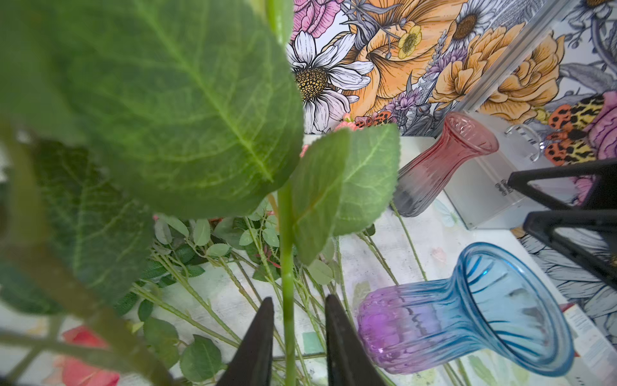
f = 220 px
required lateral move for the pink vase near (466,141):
Right
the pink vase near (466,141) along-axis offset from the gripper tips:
0.292 m
